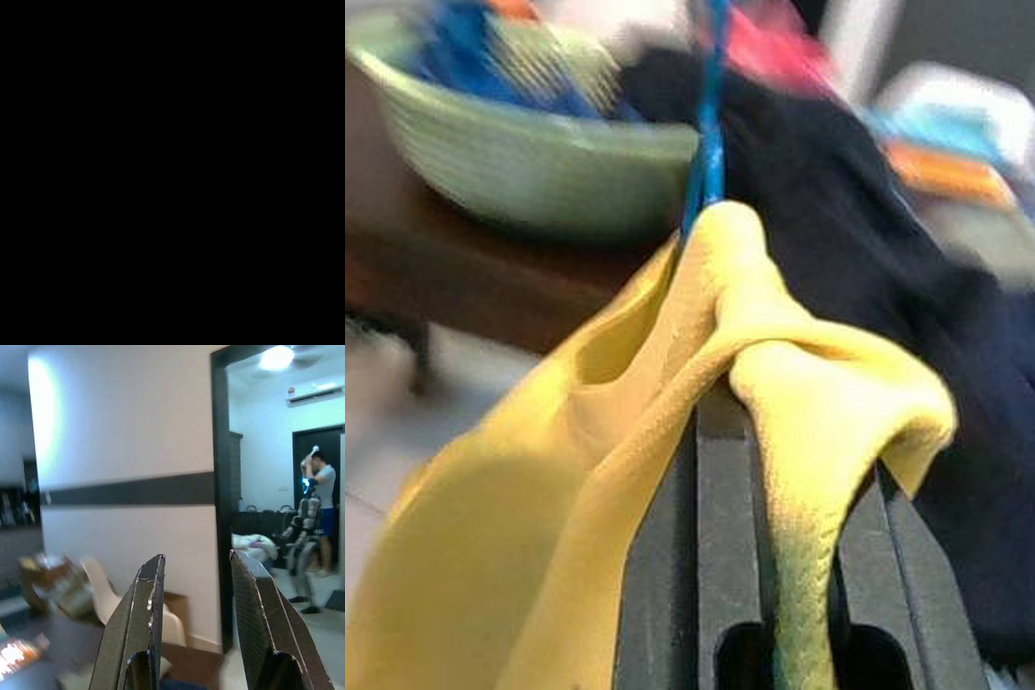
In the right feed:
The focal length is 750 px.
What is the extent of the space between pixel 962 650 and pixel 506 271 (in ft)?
1.472

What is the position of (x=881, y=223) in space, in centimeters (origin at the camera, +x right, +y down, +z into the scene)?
(13.2, -8.5, 50.5)

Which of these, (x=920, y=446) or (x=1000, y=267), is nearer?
(x=920, y=446)

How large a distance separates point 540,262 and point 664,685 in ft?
1.476

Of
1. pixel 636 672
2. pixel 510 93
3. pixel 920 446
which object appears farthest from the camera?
pixel 510 93

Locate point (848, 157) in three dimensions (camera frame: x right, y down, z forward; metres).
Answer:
(0.111, -0.133, 0.509)

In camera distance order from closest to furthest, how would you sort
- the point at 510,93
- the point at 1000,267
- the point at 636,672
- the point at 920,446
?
1. the point at 636,672
2. the point at 920,446
3. the point at 1000,267
4. the point at 510,93

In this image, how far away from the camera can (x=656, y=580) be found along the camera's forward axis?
0.070 m

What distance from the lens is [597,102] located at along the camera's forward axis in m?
0.681

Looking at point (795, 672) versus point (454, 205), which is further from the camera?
point (454, 205)

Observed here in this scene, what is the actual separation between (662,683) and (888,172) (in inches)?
20.01

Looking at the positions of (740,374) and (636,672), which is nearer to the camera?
(636,672)

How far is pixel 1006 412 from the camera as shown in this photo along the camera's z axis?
0.439m

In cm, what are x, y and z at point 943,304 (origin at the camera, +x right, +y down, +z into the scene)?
(16.3, -2.7, 47.0)

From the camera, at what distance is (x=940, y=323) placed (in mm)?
464

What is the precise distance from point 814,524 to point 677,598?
0.050ft

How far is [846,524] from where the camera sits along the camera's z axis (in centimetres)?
7.3

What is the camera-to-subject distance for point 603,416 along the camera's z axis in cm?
15.6

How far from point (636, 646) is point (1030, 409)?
0.431 meters

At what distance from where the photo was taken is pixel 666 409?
4.10 inches

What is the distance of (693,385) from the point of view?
100 mm

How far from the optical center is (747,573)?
0.068m
